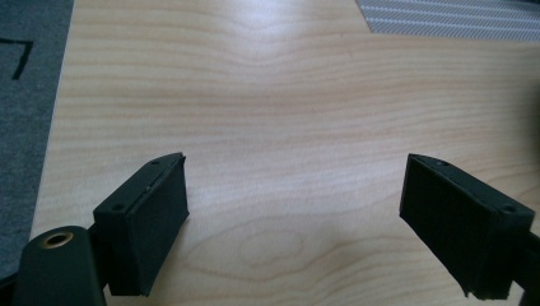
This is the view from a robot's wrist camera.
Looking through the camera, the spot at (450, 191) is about 7.5 cm away.
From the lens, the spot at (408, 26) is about 19.7 cm away.
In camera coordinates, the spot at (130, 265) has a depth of 6.4 cm.
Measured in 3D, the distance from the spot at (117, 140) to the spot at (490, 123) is 20.5 cm.
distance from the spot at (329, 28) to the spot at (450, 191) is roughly 13.5 cm
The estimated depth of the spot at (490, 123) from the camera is 16.7 cm.
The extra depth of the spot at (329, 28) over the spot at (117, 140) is 6.3 cm.
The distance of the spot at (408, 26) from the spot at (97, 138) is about 20.8 cm.
